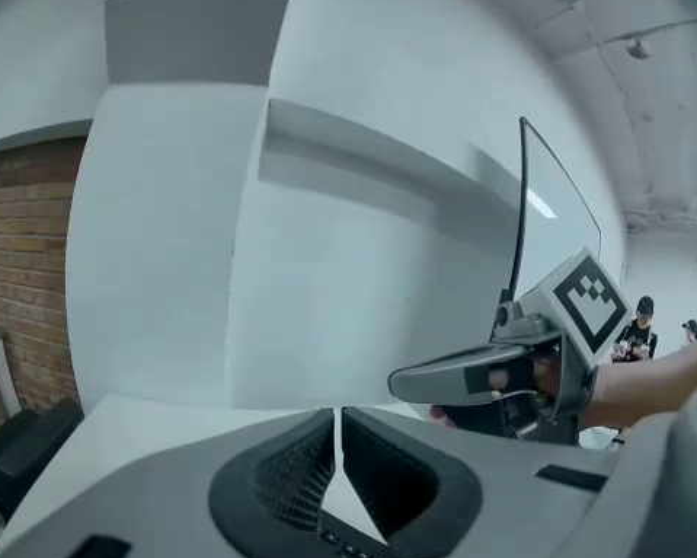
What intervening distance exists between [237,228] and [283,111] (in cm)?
32.8

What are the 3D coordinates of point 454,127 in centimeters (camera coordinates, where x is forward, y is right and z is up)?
(61.8, 34.5, 49.3)

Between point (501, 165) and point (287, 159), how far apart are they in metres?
0.759

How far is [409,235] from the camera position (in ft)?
2.482

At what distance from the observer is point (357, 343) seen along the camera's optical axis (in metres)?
0.716

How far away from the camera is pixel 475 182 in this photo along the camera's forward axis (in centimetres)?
66.3

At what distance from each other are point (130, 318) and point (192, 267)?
0.186 meters

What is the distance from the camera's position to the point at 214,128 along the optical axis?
0.364m

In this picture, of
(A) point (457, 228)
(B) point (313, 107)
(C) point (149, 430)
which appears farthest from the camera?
(A) point (457, 228)

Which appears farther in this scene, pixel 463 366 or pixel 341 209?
pixel 341 209

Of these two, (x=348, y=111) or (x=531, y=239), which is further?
(x=531, y=239)

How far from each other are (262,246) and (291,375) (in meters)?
0.409

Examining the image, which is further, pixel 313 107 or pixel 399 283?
pixel 399 283

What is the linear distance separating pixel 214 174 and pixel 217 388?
458 millimetres

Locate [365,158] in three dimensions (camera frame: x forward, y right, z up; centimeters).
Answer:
(66.3, 5.8, 38.3)

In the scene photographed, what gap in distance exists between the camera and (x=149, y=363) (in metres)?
0.346

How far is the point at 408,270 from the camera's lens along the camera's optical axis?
30.14 inches

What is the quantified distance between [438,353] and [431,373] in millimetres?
822

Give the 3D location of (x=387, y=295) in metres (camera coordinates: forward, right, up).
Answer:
(0.744, 0.134, -0.053)

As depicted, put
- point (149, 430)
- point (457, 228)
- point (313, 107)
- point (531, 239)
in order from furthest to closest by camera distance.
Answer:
point (457, 228), point (531, 239), point (313, 107), point (149, 430)

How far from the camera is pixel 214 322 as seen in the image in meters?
0.397

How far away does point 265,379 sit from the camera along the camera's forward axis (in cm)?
61.5

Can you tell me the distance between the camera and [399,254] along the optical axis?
0.748 m
